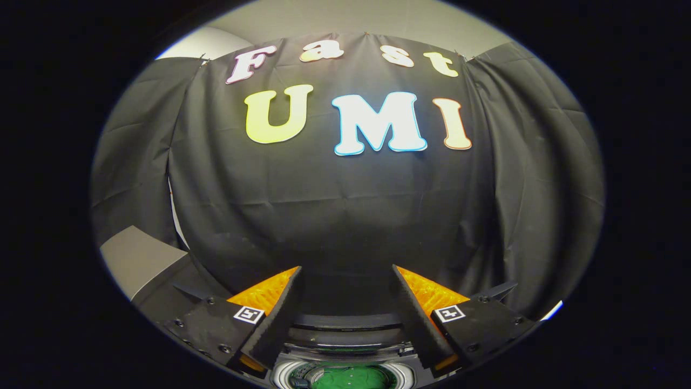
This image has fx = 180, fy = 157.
**Tell me the distance between the camera and point (228, 180). A rough figure will do.**
25in

**Work out how far point (300, 193) is from the camera's viewpoint. A rough figure will do.**
26in

**Determine the distance from point (320, 280) to point (277, 81). A rough figure will do.**
42in

**How far away from the viewer does point (275, 178) sit? A rough figure will do.**
26in

**How far is point (275, 178) away from point (300, 193)? A rough figure will do.**
5in

**Could you check if point (277, 81) is closer to the camera than 40in? Yes or no?**
yes

**Can you tell how far point (200, 172) is from the camera? A rough figure will do.**
24in

**How far off is point (433, 212) from whoever took this picture? A rough figure will do.**
26in

